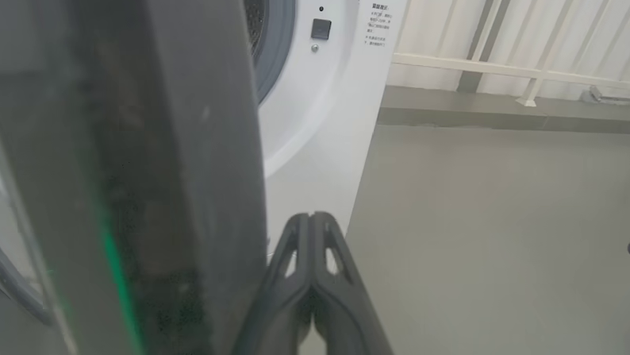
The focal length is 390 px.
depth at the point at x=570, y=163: 1.41 metres
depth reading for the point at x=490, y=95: 1.71 metres
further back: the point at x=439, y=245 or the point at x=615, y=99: The point at x=615, y=99
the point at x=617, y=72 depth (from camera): 1.55 metres
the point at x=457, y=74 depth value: 1.66 metres
